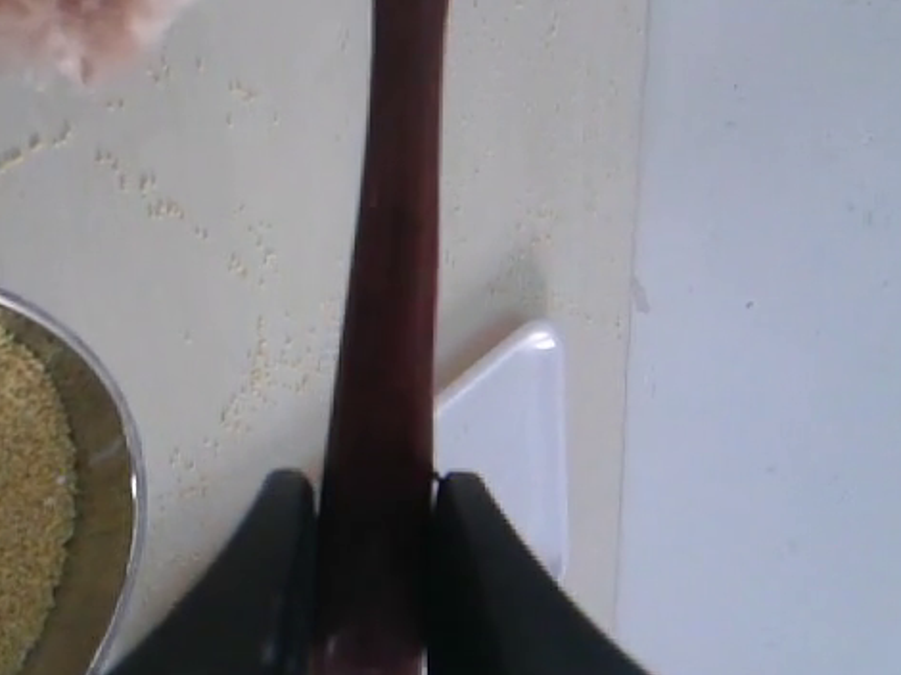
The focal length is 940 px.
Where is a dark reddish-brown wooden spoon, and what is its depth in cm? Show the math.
Position in the image: (378, 443)
Opposite edges: (347, 304), (435, 310)
Size in pixels = √((435 − 347)² + (310 − 304)²) = 88 px
Real size ≈ 1.1 cm
Distance = focal length × real size ÷ size in pixels = 940 × 1.1 ÷ 88 = 11.8 cm
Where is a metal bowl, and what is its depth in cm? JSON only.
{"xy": [68, 656], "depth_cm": 21.9}
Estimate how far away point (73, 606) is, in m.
0.221
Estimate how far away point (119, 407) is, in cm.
20.5
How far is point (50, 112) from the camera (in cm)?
24.5
